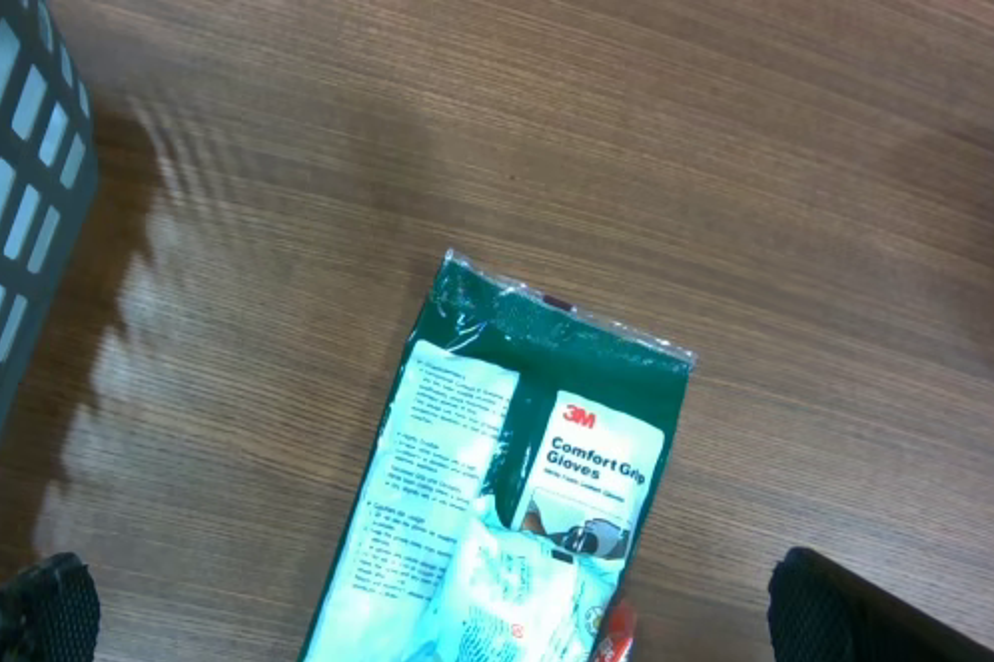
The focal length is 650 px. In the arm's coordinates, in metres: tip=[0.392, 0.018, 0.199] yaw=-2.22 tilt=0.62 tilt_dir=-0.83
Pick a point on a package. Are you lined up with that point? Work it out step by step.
Package: pixel (505, 629)
Going straight down, the gripper lands at: (377, 500)
Error right in the image: about 0.052 m
Error up in the image: about -0.049 m
Image right, in the arm's axes = (cos(yaw), sin(yaw)) = (cos(-2.22), sin(-2.22)) = (-0.605, -0.797)
Image up, in the arm's axes = (-sin(yaw), cos(yaw)) = (0.797, -0.605)
Move = error right * image right + error up * image up = 0.052 * (-0.605, -0.797) + (-0.049) * (0.797, -0.605) = (-0.071, -0.012) m
Goal = tip + move = (0.392, 0.018) + (-0.071, -0.012) = (0.321, 0.006) m
Distance to move = sqrt((-0.071)^2 + (-0.012)^2) = 0.072 m
Lined up (within 0.02 m)? 0.072 >= 0.02, so no
